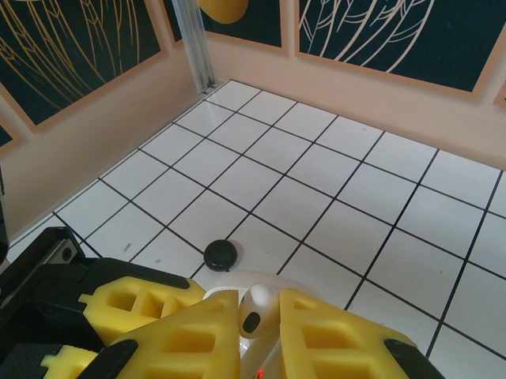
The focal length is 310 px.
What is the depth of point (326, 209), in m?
0.503
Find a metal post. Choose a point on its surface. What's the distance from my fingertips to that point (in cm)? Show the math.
Where the fingertips would meet: pixel (259, 307), depth: about 9.3 cm
Metal post: pixel (194, 40), depth: about 74.3 cm
Forward = object depth - fingertip depth = 74.3 - 9.3 = 65.0 cm
Right of the fingertips: about -14.2 cm
Down from the fingertips: about -39.9 cm
Total distance = sqrt(forward^2 + right^2 + down^2) = sqrt(65.0^2 + (-14.2)^2 + (-39.9)^2) = 77.6 cm
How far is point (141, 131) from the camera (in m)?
0.735
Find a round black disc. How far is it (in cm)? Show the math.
Location: (220, 254)
Opposite edges: (203, 255), (236, 255)
Span in the image = 236 - 203 = 33 px
Real span: about 4.8 cm
Depth = focal length * real span / span in the image = 310 * 4.8 / 33 = 45.1 cm
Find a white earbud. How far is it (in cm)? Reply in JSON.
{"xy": [260, 306], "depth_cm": 8.4}
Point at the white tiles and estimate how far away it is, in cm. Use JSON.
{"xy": [332, 198], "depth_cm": 51.5}
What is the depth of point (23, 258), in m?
0.129
